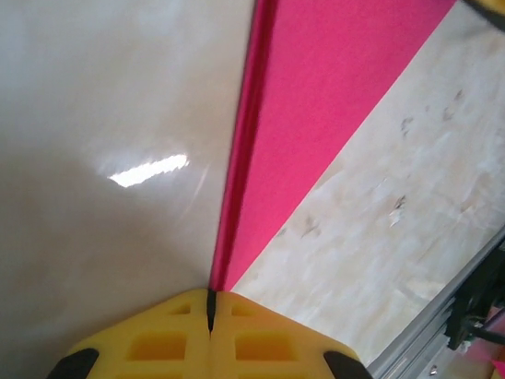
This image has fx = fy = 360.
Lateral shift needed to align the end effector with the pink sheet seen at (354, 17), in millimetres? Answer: Right 37 mm.
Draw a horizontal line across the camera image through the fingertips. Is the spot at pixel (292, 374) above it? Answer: No.
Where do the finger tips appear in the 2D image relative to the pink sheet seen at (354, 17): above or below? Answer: Below.
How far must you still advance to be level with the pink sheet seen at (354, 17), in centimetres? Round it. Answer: ~3 cm.
